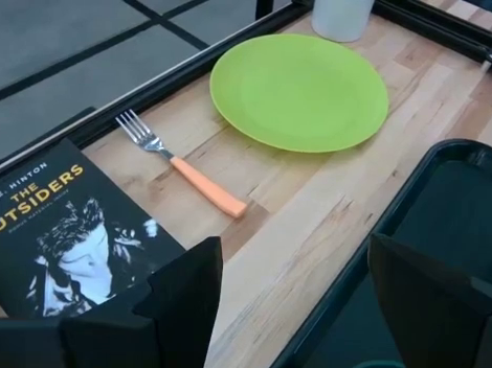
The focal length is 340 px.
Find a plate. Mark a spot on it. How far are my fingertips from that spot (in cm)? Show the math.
Where the fingertips would meet: pixel (295, 251), depth ~ 11.0 cm
Plate: pixel (298, 89), depth ~ 50.5 cm
Ahead = object depth - fingertip depth = 50.5 - 11.0 = 39.5 cm
Right of the fingertips ~ 4.2 cm
Down from the fingertips ~ -17.2 cm
Distance = sqrt(ahead**2 + right**2 + down**2) = sqrt(39.5**2 + 4.2**2 + (-17.2)**2) = 43.3 cm
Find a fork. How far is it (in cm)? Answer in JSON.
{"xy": [146, 139], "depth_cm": 42.8}
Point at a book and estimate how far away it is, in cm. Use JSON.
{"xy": [57, 238], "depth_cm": 32.8}
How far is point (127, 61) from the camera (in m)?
2.100
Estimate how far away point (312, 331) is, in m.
0.301
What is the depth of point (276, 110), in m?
0.476
